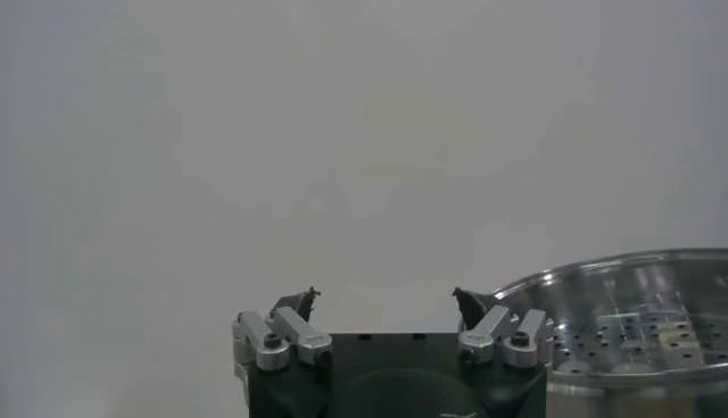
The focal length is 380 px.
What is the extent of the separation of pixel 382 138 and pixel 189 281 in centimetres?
39.4

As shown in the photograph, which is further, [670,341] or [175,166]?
[175,166]

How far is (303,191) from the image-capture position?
0.615 meters

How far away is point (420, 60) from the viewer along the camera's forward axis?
2.040 feet

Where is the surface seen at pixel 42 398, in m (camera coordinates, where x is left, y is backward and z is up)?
(0.518, -0.595, -0.300)

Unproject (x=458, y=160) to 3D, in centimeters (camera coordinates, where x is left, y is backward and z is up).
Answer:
(-15.9, -63.9, 8.5)

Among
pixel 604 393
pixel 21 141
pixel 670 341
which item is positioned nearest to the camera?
pixel 604 393

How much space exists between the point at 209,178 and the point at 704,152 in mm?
870

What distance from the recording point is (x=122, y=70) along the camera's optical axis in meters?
0.549

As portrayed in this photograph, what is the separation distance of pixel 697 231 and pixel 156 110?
95.0 centimetres

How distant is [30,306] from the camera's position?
22.36 inches

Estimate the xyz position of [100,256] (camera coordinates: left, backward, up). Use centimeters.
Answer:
(41.6, -58.1, -7.1)

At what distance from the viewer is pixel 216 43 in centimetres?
57.0

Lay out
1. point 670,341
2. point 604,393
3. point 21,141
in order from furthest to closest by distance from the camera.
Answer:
point 21,141 > point 670,341 > point 604,393

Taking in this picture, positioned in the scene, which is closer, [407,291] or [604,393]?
[604,393]

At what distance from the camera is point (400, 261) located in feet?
2.103

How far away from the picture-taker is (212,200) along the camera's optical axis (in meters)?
0.598

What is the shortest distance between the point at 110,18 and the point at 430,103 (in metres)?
0.497

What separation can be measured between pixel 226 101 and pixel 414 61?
0.311 metres

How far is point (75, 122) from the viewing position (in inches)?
21.56

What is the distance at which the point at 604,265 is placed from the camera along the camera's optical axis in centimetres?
46.5

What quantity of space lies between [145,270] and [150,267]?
0.010 metres

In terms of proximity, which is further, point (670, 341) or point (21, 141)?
point (21, 141)
